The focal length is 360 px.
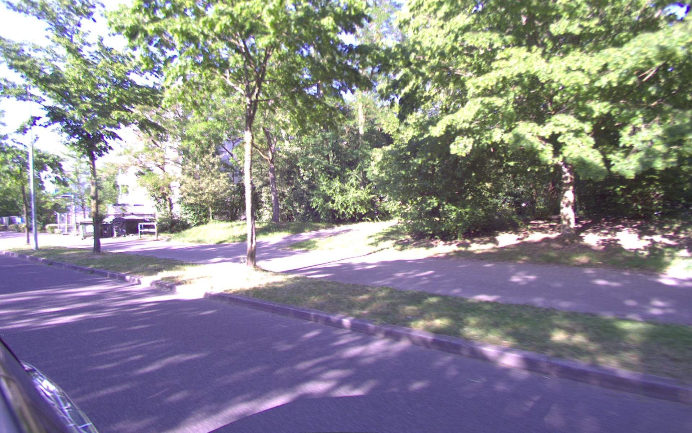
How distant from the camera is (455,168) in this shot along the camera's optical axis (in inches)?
561

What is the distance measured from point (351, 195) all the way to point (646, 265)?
46.7 ft

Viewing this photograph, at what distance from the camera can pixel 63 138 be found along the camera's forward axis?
51.7 ft

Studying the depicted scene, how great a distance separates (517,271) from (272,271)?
19.8 feet

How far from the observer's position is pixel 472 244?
1218 centimetres

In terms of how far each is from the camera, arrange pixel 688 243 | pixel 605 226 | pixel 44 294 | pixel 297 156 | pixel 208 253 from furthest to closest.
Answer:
pixel 297 156
pixel 208 253
pixel 605 226
pixel 688 243
pixel 44 294

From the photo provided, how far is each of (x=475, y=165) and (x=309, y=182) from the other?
12.7 metres

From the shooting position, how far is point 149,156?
27.2m

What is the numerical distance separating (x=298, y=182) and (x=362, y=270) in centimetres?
1548

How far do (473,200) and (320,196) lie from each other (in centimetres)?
1016

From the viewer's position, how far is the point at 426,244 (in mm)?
13028

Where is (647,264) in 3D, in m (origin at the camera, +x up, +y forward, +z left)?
(-1.04, 7.88, -6.72)

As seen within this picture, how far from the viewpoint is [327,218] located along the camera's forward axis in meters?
21.8

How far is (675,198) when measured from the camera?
12.5 m

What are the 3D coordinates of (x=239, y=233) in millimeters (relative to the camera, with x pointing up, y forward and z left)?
(-994, 20342, 5727)

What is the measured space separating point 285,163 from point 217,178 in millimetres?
4869

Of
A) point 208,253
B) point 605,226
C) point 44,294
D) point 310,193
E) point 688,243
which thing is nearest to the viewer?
point 44,294

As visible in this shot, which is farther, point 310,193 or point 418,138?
point 310,193

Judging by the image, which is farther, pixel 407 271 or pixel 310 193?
pixel 310 193

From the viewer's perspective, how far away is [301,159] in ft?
91.0

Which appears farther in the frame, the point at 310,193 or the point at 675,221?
the point at 310,193

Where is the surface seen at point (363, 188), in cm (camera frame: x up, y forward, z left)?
(174, 2424, -154)

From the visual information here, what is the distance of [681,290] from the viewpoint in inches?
236
